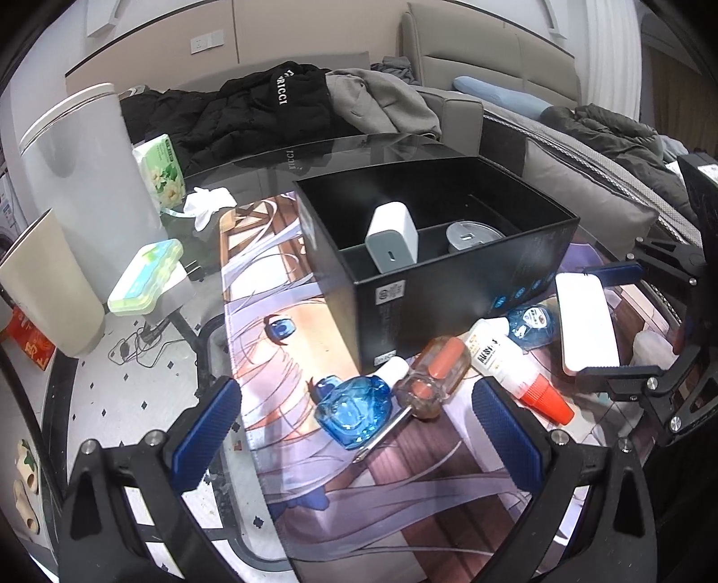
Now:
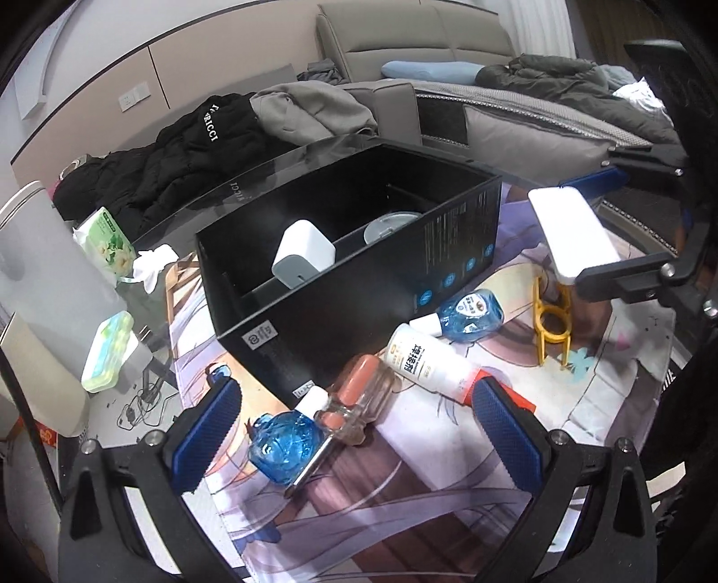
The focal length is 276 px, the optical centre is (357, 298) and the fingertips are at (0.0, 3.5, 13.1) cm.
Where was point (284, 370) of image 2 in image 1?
[385, 333]
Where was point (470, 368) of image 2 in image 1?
[533, 368]
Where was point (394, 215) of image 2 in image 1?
[472, 223]
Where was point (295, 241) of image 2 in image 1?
[393, 219]
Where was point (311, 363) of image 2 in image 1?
[400, 334]
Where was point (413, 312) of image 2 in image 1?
[487, 312]
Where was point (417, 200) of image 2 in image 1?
[496, 216]
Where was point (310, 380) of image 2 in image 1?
[394, 350]
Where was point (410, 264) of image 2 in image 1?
[494, 271]
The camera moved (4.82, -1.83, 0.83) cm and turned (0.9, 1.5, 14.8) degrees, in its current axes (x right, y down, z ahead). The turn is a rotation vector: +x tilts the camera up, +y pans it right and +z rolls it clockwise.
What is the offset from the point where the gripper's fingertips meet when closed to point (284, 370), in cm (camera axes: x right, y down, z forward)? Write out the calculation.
In image 1: (385, 333)
Lens distortion: small
With the camera's turn undone = (385, 333) rotated by (-0.9, -1.5, -14.8) degrees = (386, 330)
Shift in x = 386 - 284 = 102 px
Pixels from centre = 386 - 357 = 29 px
Depth = (focal length · move right - pixels from centre · move ahead) / shift = (276 · 4.82 - 29 · 0.83) / 102 = (1330.32 - 24.07) / 102 = 1306.25 / 102 = 12.8 cm
Right of the camera ≈ -3.6 cm
Down from the camera ≈ 3.5 cm
From the fingertips = (right, down, depth) - fingertips = (-3.6, 3.5, 12.8) - (0.0, 3.5, 13.1) = (-3.6, 0.0, -0.3) cm
If I closed now, would that point be between the fingertips? maybe
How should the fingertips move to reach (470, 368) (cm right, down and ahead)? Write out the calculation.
In image 1: (533, 368)
Lens distortion: too large to triangulate
Depth by eye ≈ 12.3 cm
Right of the camera ≈ 5.5 cm
Down from the camera ≈ 3.4 cm
From the fingertips = (right, down, depth) - fingertips = (5.5, 3.4, 12.3) - (0.0, 3.5, 13.1) = (5.5, -0.1, -0.8) cm
If I closed now, would that point be between the fingertips? no
